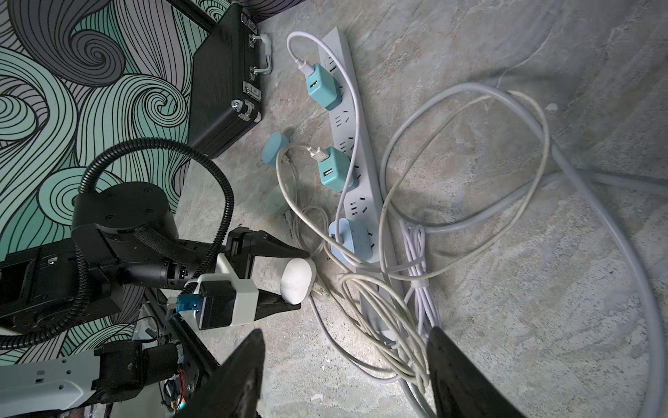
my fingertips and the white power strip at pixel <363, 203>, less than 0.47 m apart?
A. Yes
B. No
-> A. Yes
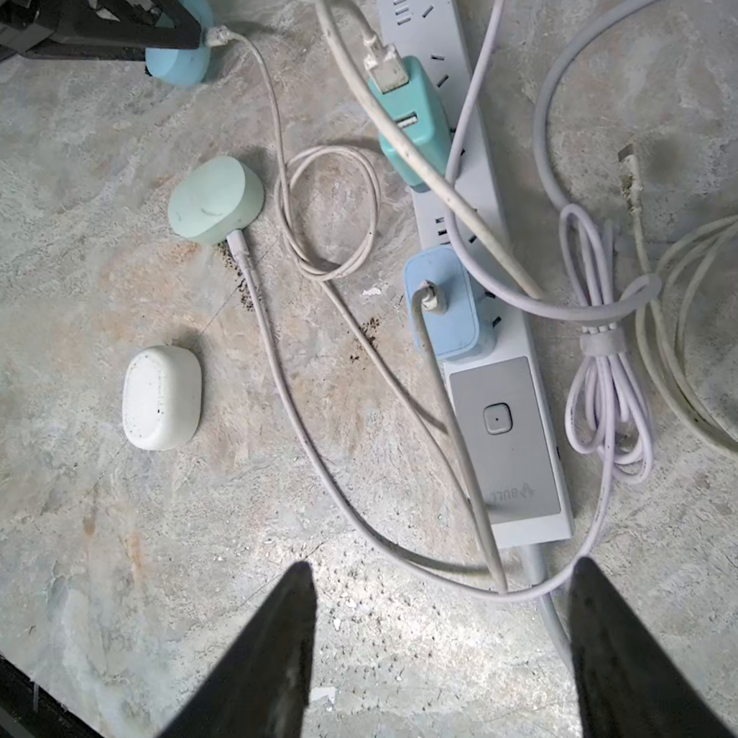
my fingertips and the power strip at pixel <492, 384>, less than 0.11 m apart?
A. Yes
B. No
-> B. No
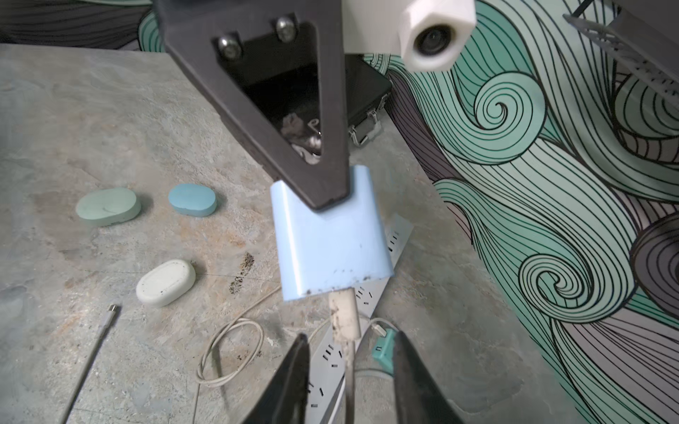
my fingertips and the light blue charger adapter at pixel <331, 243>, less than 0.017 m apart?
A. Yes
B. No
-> B. No
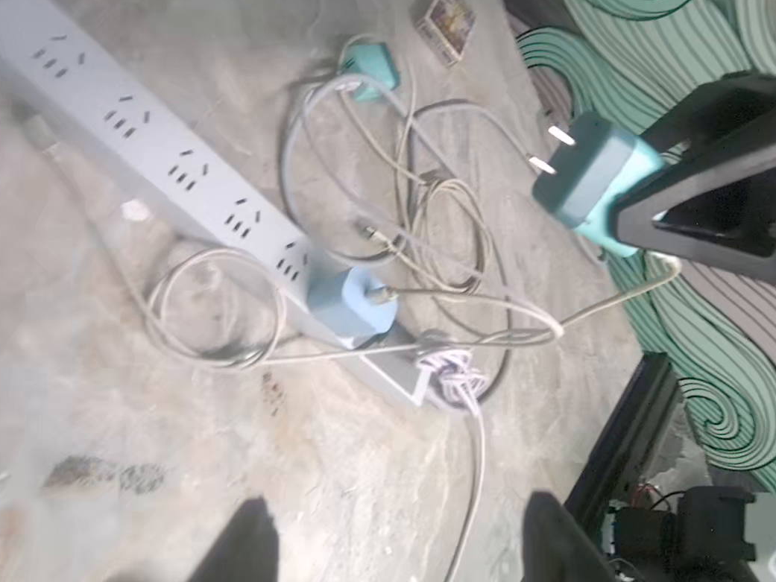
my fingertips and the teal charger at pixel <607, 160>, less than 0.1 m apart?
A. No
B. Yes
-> A. No
